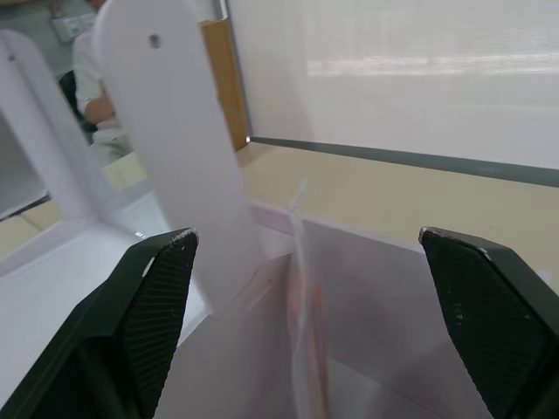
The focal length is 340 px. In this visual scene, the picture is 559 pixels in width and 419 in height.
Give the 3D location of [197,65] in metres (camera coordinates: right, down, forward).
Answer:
(-0.028, -0.048, 0.117)

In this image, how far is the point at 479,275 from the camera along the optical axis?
0.074 m

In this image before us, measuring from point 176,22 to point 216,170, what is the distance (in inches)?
2.03

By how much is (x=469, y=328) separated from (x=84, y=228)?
0.256 meters

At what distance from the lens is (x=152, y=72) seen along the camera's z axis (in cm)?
10.4

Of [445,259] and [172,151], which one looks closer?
[445,259]

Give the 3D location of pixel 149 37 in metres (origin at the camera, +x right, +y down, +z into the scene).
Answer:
(-0.039, -0.051, 0.102)

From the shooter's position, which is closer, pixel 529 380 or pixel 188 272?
pixel 529 380

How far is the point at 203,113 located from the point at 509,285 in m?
0.103

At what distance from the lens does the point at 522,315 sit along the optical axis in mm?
62

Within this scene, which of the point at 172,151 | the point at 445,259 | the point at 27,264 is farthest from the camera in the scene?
the point at 27,264

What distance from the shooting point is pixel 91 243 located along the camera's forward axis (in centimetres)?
24.0

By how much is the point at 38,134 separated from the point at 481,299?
25.1 centimetres

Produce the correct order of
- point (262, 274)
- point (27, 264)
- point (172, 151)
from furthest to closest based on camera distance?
point (27, 264) > point (262, 274) > point (172, 151)

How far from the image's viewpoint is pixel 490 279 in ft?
0.230

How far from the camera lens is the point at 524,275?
0.220ft

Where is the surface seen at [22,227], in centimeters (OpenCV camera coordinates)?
(-42.6, 3.3, 55.9)

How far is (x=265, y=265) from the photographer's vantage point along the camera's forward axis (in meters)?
0.170

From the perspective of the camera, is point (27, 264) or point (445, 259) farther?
point (27, 264)

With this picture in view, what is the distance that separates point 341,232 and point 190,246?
0.092m

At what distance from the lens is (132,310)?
0.204 ft

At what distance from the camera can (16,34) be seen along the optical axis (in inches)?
7.62

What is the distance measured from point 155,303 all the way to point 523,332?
0.071 meters
